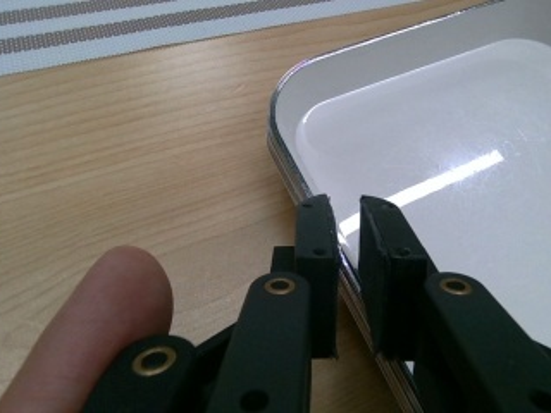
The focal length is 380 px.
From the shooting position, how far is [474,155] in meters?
0.153

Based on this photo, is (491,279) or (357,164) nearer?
(491,279)

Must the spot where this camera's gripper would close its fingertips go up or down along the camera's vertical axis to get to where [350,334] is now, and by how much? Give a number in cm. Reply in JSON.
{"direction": "down", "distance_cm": 3.5}

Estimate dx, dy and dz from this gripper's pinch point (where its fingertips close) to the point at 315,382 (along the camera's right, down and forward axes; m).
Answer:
(-0.008, 0.047, 0.003)

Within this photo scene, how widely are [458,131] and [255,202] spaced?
0.095 metres

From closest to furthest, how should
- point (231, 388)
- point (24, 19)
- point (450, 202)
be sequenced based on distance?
point (231, 388)
point (450, 202)
point (24, 19)

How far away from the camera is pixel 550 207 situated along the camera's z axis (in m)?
0.139

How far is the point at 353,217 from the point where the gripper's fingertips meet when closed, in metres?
0.021

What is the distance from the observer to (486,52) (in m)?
0.180

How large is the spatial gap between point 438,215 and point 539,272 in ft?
0.129

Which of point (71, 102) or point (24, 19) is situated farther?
point (24, 19)

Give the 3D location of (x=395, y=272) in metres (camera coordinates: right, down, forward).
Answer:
(0.024, 0.013, 0.072)

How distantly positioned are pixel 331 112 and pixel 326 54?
26 millimetres

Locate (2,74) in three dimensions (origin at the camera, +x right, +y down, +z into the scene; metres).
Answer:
(-0.120, -0.058, 0.177)

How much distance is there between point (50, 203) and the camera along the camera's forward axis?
14.4 centimetres

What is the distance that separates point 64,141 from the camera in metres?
0.159

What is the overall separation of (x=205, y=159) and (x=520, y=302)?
0.419ft

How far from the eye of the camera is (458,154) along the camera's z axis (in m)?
0.154

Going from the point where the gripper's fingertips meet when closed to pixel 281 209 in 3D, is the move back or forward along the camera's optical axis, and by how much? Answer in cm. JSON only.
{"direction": "forward", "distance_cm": 3.5}

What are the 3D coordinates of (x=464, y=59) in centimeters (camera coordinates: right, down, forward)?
(9.5, -7.4, 17.9)

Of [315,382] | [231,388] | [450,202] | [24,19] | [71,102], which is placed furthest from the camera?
[24,19]

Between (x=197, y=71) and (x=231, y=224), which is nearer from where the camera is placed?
(x=231, y=224)

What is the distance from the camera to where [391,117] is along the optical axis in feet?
0.531

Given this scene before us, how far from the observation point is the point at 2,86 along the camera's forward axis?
0.173 meters

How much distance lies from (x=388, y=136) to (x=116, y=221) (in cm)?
11.3

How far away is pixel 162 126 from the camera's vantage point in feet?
0.544

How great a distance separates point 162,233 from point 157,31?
0.387 ft
